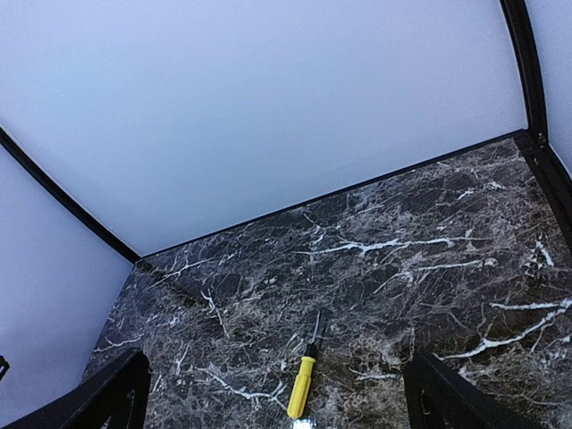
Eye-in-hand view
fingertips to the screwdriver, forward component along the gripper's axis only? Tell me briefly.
0.147m more.
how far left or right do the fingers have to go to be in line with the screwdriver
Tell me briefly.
My estimate is 0.027m to the right.
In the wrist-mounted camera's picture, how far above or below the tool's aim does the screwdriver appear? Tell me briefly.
The screwdriver is 0.248m down.
